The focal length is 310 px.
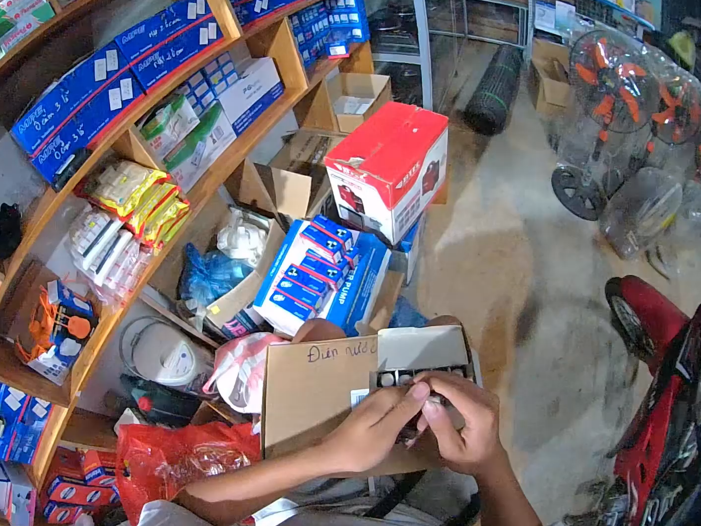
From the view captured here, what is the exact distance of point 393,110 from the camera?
3.075ft

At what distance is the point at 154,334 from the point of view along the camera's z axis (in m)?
0.799

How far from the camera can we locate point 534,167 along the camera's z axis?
1517mm

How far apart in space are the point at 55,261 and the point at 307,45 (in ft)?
3.915

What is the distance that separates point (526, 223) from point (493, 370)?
731mm

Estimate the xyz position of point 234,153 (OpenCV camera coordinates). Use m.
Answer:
(-0.332, -0.320, 0.803)

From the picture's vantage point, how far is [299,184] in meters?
0.949

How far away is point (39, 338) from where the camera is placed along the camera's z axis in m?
0.439

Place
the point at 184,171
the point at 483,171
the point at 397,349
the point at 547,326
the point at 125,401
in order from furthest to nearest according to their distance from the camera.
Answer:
the point at 483,171, the point at 547,326, the point at 125,401, the point at 184,171, the point at 397,349

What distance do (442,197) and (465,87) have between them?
3.894 feet

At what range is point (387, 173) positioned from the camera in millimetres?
755

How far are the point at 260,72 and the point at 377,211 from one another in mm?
594

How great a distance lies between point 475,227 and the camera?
4.382ft

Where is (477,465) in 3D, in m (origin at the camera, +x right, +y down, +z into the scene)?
(0.132, 0.194, 0.231)

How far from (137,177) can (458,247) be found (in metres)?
1.208

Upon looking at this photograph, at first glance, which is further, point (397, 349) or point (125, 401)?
point (125, 401)

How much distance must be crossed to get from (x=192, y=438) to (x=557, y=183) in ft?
6.749

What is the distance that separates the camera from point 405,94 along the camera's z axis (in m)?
1.598

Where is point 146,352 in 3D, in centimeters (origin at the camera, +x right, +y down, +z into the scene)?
(-62.0, 28.5, 76.4)

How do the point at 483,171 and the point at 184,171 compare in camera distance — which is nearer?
the point at 184,171

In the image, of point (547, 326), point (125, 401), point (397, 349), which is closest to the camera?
point (397, 349)

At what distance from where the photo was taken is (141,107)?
45.7 cm

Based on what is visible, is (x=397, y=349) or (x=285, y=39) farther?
(x=285, y=39)
